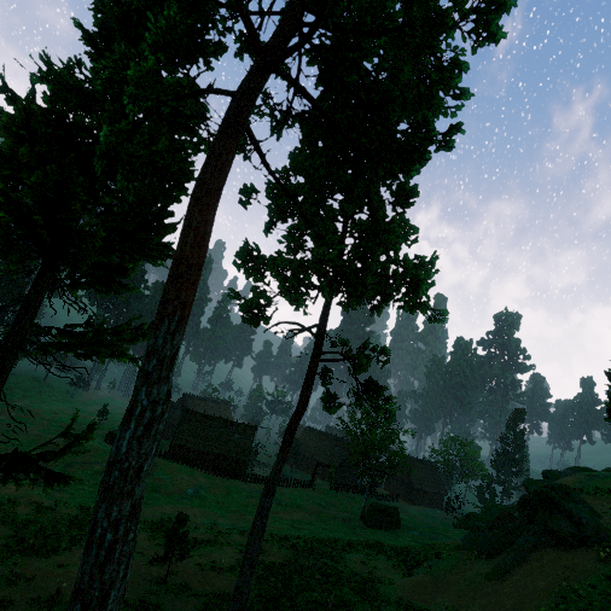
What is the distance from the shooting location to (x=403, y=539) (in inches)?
1423

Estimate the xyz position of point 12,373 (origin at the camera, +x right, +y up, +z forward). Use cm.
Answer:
(-5663, -1330, 7675)

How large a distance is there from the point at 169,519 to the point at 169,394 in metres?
29.7

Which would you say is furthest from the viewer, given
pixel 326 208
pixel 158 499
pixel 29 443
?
pixel 29 443

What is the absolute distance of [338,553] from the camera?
29.7 metres

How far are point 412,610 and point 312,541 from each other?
1390 centimetres

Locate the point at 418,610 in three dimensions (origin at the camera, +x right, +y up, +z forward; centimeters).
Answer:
(603, -1623, 2024)

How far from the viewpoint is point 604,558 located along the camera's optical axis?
63.2 feet

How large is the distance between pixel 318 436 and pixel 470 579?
57841 mm

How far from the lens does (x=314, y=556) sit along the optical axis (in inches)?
1158

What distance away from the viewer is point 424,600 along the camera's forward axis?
859 inches

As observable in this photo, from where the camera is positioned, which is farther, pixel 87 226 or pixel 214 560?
pixel 214 560

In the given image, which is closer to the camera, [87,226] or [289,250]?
[87,226]

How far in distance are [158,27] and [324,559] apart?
3238cm

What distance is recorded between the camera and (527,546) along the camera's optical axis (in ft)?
72.7

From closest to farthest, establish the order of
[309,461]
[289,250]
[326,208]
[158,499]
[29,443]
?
[326,208] → [289,250] → [158,499] → [29,443] → [309,461]

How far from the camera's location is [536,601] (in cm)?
1865

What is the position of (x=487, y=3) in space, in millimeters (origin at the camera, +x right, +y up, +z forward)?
(5014, 8309, 10525)

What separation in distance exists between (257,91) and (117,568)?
44.5 ft

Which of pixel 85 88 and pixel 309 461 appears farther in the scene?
pixel 309 461

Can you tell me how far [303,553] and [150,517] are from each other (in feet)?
43.4

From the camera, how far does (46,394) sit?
75169mm

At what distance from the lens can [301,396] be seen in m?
20.4
